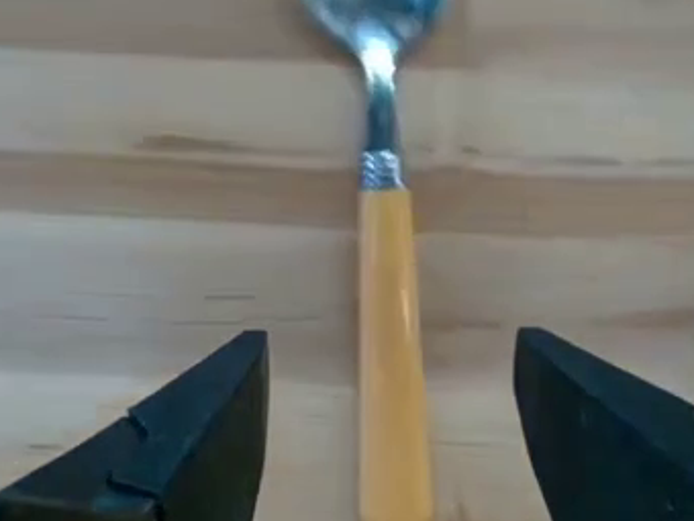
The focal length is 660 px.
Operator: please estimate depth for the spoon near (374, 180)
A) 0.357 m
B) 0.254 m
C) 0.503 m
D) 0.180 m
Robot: D) 0.180 m
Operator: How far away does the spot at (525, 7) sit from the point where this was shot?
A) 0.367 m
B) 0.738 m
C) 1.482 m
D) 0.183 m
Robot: D) 0.183 m
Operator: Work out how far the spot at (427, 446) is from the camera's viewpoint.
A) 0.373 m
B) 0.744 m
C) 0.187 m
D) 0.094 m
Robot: C) 0.187 m
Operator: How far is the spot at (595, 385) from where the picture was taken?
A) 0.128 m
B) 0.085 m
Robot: B) 0.085 m
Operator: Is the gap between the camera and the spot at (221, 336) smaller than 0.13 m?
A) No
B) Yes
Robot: A) No
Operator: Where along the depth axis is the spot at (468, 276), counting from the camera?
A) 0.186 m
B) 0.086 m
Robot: A) 0.186 m
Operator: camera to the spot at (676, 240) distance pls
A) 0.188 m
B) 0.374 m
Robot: A) 0.188 m
